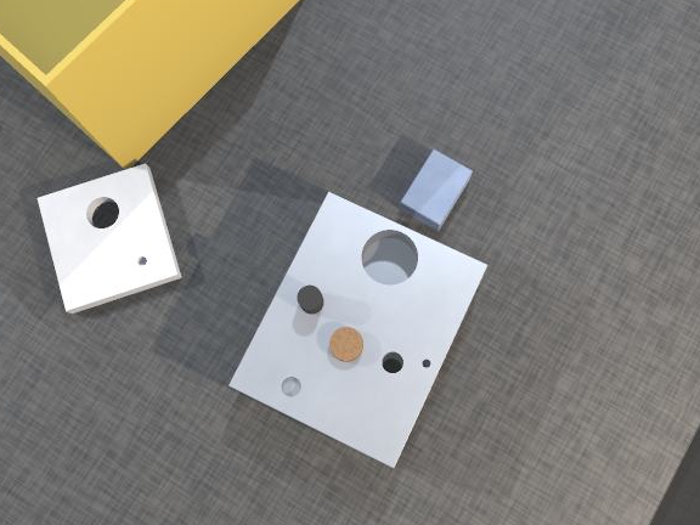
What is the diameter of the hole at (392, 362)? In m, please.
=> 0.017 m
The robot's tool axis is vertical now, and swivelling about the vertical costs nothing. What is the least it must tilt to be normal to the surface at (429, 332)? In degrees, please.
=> 0 deg
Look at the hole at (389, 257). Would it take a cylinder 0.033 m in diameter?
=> yep
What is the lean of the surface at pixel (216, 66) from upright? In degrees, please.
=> 0 deg
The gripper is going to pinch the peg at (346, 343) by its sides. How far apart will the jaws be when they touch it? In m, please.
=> 0.027 m
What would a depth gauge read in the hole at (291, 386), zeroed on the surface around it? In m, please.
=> 0.004 m
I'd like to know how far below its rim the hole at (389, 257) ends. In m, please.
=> 0.027 m
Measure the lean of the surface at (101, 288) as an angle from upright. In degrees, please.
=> 90 deg
